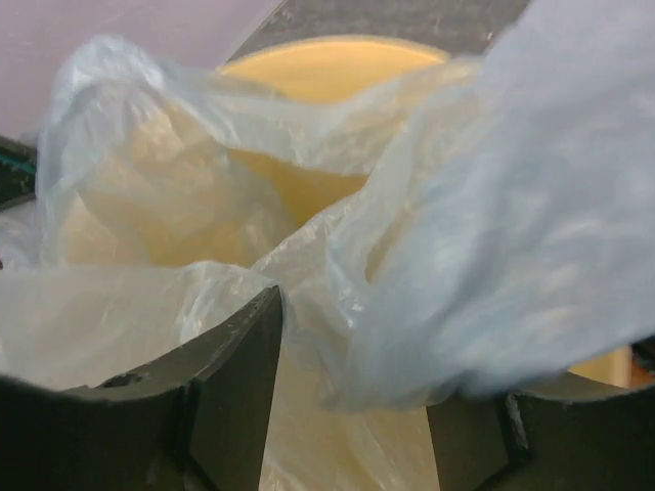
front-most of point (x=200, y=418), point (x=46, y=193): point (x=200, y=418)
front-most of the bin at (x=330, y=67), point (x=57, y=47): the bin at (x=330, y=67)
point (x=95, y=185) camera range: 19.8 centimetres
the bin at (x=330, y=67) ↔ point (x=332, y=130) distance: 3.7 centimetres
